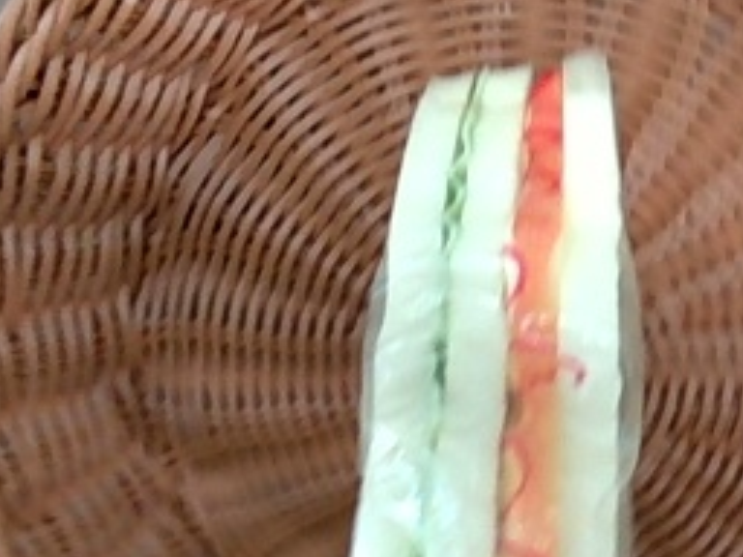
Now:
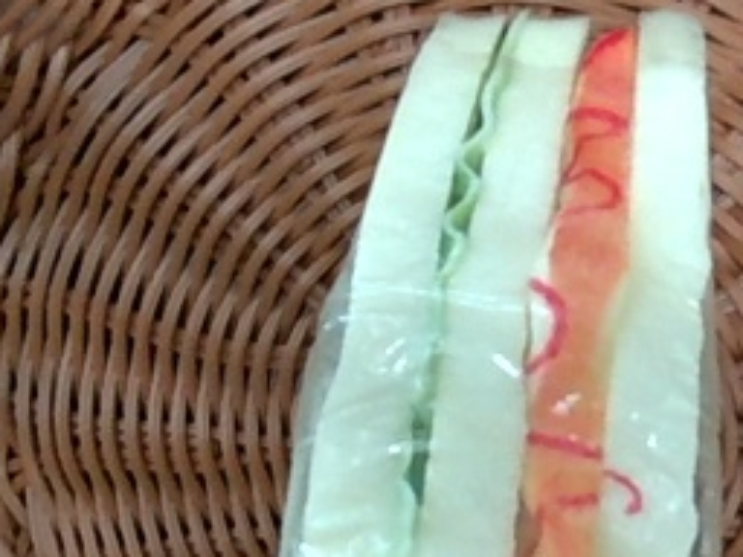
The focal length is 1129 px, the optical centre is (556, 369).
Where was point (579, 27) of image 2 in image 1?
[523, 72]
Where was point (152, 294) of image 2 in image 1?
[252, 313]
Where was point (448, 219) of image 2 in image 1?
[446, 215]
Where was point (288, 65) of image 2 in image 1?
[324, 133]
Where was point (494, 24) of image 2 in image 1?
[466, 80]
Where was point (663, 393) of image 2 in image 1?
[605, 302]
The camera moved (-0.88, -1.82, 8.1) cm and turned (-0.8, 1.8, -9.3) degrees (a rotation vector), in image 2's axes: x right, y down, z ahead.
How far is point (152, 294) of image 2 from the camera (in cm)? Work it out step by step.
Match in image 1: (252, 313)
Lens distortion: small
Without the rotation = (252, 313) rotated by (0.8, -1.8, 9.3) degrees = (228, 245)
Shift in x = 228 − 152 = 76 px
Pixels from centre = 228 − 556 = -328 px
Depth = (focal length × move right − pixels from centre × move ahead) / shift = (1129 × (-0.88) − (-328) × 8.1) / 76 = (-993.52 − (-2656.8)) / 76 = 1663.28 / 76 = 21.9 cm
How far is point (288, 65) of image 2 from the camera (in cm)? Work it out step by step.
Match in image 1: (324, 133)
Lens distortion: small
Without the rotation = (324, 133) rotated by (0.8, -1.8, 9.3) degrees = (329, 77)
Shift in x = 329 − 288 = 41 px
Pixels from centre = 329 − 556 = -227 px
Depth = (focal length × move right − pixels from centre × move ahead) / shift = (1129 × (-0.88) − (-227) × 8.1) / 41 = (-993.52 − (-1838.7)) / 41 = 845.18 / 41 = 20.6 cm
